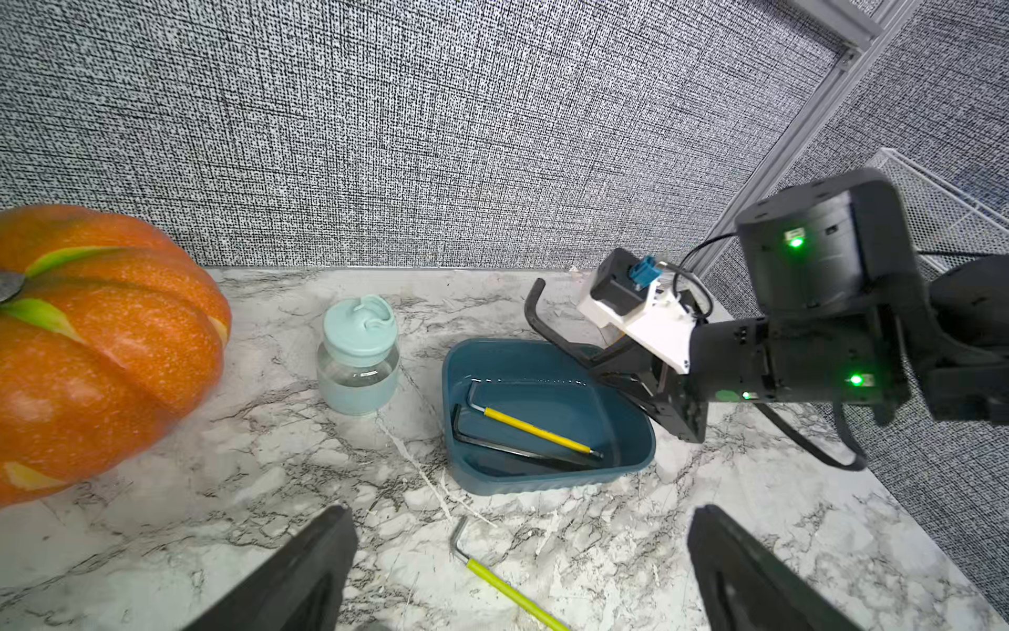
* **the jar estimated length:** 115 mm.
